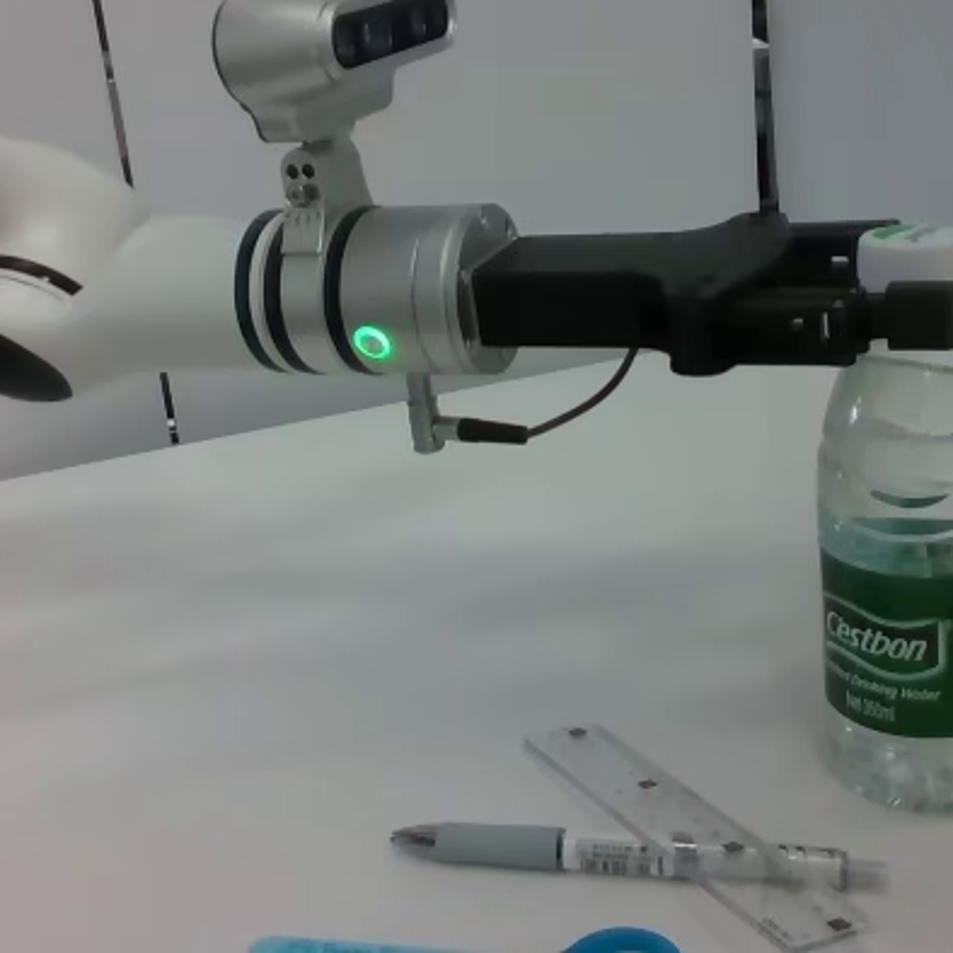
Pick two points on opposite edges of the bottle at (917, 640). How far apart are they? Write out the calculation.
Real span ≈ 14.4 cm
Opposite edges: (917, 354), (917, 811)
Span in the image = 811 - 354 = 457 px
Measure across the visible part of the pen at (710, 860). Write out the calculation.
Real span ≈ 15.0 cm
Opposite edges: (392, 837), (884, 874)
Span in the image = √((884 - 392)² + (874 - 837)²) = 493 px
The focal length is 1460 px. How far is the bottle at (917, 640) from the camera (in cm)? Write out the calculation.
Depth = focal length × real span / span in the image = 1460 × 14.4 / 457 = 46.0 cm
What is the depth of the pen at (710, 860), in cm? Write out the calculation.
Depth = focal length × real span / span in the image = 1460 × 15.0 / 493 = 44.4 cm
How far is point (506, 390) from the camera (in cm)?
93.8
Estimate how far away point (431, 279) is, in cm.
48.2
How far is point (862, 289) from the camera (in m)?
0.431
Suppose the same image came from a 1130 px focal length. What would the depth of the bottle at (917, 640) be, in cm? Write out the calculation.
Depth = focal length × real span / span in the image = 1130 × 14.4 / 457 = 35.6 cm
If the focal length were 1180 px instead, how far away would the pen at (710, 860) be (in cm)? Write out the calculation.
Depth = focal length × real span / span in the image = 1180 × 15.0 / 493 = 35.9 cm
